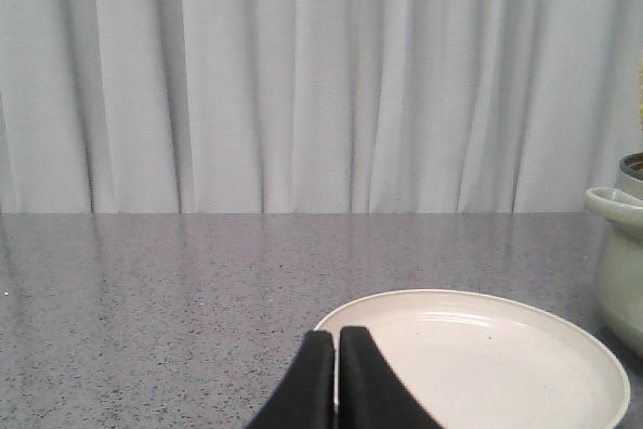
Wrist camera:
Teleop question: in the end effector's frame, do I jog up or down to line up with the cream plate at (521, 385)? Down
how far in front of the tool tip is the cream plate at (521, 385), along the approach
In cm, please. 18.4cm
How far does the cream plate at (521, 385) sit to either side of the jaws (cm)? Right 12.4cm
